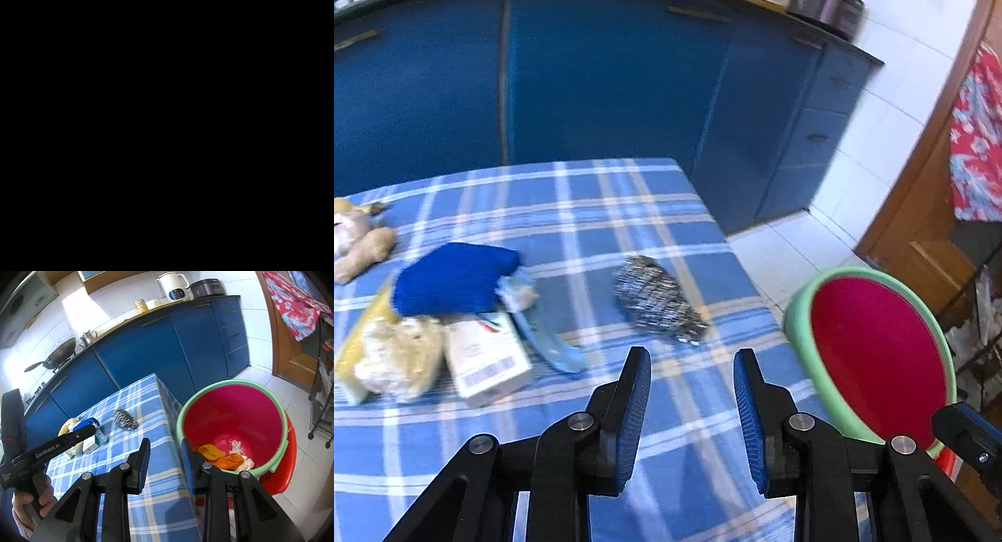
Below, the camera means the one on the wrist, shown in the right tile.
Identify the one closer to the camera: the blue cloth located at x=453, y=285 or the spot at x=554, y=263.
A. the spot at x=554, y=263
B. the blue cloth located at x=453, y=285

B

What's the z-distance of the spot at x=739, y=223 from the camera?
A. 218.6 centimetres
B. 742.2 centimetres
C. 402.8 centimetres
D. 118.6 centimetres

D

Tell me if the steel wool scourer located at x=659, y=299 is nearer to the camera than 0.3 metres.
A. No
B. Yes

B

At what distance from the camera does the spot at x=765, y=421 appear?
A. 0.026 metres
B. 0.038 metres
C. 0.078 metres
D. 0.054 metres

C

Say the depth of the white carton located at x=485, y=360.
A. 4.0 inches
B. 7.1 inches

B

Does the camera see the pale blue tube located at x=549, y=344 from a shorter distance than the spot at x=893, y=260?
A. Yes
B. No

A

